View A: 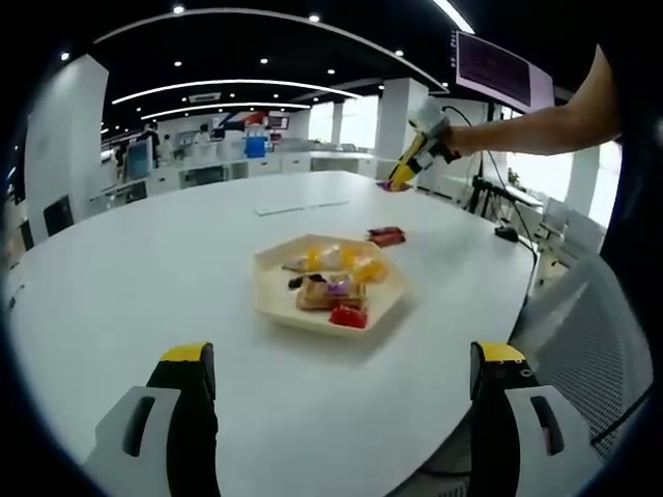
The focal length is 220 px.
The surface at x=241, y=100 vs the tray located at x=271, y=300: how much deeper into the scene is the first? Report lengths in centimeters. 467.9 centimetres
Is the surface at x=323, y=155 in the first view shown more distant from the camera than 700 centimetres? no
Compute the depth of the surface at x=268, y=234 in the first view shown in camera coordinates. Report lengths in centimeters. 44.6 centimetres
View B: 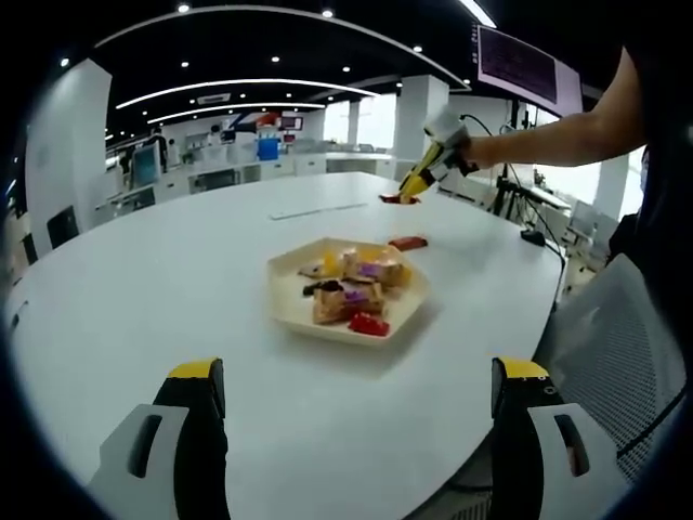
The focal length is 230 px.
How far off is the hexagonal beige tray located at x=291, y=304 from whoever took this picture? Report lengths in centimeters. 26.9 centimetres
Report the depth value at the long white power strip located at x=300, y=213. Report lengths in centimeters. 57.7 centimetres
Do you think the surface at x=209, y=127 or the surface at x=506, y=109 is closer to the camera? the surface at x=506, y=109
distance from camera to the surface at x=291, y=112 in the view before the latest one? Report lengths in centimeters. 559.9 centimetres
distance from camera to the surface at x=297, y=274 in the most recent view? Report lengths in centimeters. 32.4 centimetres
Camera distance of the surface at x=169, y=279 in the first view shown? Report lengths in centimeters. 27.4 centimetres
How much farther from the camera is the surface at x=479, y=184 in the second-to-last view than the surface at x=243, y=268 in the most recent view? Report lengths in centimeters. 45.5 centimetres
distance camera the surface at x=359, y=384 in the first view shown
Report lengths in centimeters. 17.7 centimetres
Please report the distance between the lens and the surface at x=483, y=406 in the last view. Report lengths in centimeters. 15.9 centimetres
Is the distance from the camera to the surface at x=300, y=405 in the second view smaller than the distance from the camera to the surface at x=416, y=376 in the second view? yes
